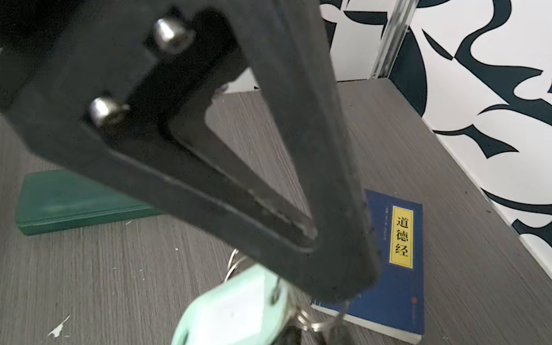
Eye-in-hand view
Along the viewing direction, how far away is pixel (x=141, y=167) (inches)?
Pixel (x=141, y=167) appears at a camera distance of 3.1 inches.
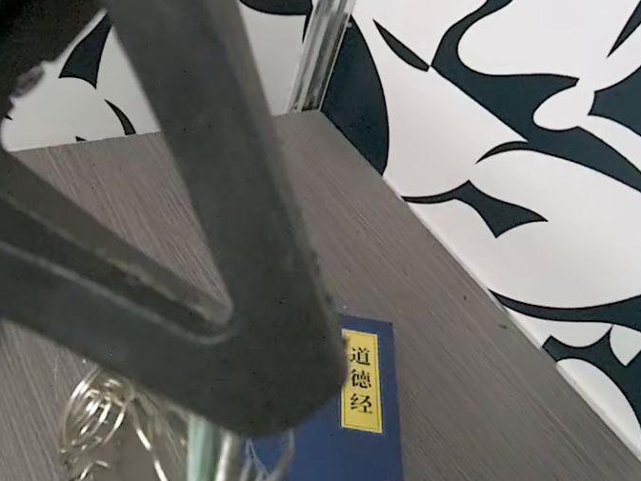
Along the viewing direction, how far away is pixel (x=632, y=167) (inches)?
Pixel (x=632, y=167) appears at a camera distance of 22.2 inches.
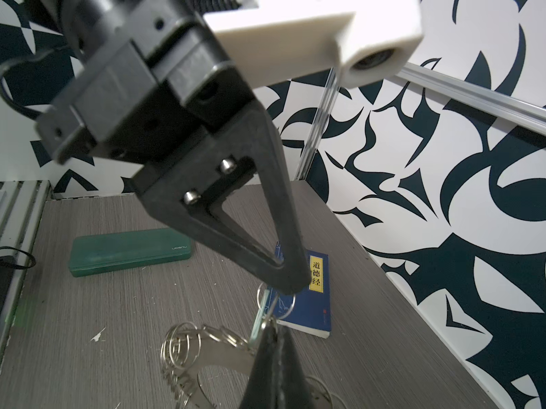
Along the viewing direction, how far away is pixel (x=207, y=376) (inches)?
Pixel (x=207, y=376) appears at a camera distance of 13.4 inches.
